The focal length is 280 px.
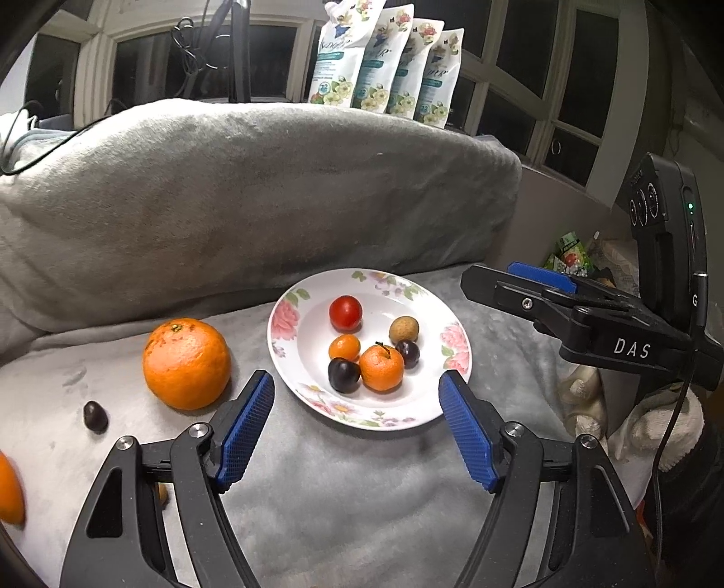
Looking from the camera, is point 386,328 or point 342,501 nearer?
point 342,501

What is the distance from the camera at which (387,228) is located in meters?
0.304

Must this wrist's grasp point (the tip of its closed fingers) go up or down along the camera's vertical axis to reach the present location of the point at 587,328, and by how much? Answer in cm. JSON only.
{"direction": "up", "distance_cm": 2.5}

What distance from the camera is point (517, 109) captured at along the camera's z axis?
1.146 m

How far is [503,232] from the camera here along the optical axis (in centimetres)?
43.4

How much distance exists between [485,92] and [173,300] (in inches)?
59.45

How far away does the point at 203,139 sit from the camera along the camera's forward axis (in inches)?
6.07

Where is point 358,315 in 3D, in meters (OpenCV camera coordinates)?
(0.001, 0.014, 0.257)

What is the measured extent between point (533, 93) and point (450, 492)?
76.09 inches

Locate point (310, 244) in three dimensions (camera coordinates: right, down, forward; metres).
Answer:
(-0.045, -0.055, 0.262)

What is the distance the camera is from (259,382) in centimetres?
10.5

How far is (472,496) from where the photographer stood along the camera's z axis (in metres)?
0.154

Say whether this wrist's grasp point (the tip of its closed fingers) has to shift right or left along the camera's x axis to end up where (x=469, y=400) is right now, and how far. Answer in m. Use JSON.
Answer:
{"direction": "right", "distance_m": 0.041}

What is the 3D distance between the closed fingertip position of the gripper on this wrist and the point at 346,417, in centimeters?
6.1

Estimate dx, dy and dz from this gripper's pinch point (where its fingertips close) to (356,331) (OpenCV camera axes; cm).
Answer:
(0.0, -0.5, 13.9)

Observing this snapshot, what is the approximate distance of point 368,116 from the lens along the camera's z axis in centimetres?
21.7

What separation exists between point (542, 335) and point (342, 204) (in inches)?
11.93

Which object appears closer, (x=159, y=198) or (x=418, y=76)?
(x=159, y=198)

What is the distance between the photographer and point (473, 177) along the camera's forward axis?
31.1 centimetres

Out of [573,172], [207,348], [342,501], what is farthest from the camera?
[573,172]

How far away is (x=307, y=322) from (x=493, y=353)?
0.660ft

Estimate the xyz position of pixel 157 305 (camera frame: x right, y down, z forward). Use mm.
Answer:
(-192, 5, 218)

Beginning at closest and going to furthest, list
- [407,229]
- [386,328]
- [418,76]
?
1. [386,328]
2. [407,229]
3. [418,76]

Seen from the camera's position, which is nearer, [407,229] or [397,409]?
[397,409]

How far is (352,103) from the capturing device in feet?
1.185

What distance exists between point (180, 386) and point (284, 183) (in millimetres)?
173

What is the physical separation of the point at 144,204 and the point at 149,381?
0.425 feet
